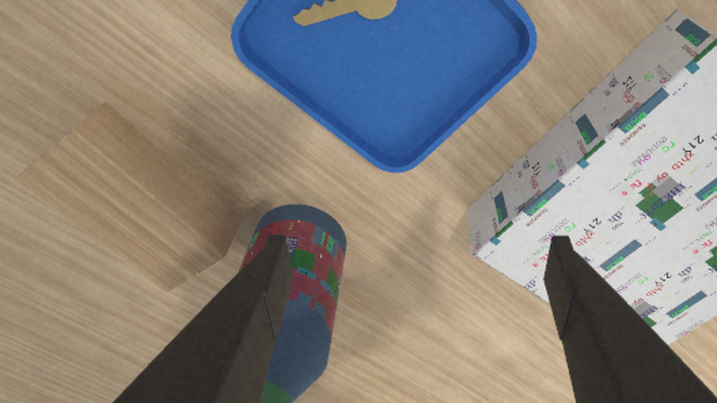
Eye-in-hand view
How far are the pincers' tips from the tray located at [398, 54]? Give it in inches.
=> 4.9 in.
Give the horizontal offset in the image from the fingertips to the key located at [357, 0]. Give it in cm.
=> Left 2.7 cm.
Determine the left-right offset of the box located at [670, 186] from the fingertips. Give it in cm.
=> Right 11.7 cm.
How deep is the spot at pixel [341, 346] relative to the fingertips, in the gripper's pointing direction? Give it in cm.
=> 12.3 cm.
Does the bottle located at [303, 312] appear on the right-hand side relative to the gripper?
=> No.
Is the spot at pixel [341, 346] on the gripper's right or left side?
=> Left.
